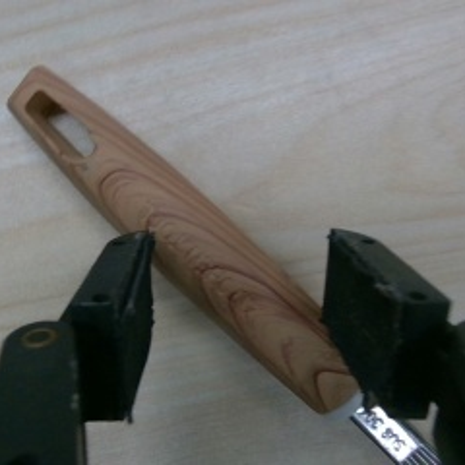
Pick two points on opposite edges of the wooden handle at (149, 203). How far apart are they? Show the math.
Real span ≈ 11.7 cm
Edges: (21, 84), (354, 394)
Apparent span = √((354 - 21)² + (394 - 84)²) = 455 px
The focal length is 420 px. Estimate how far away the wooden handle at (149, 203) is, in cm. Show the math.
Depth = focal length × real span / apparent span = 420 × 11.7 / 455 = 10.8 cm
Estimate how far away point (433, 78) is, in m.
0.125
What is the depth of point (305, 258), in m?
0.127
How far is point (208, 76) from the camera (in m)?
0.123
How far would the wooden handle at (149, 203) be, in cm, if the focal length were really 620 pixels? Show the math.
Depth = focal length × real span / apparent span = 620 × 11.7 / 455 = 15.9 cm
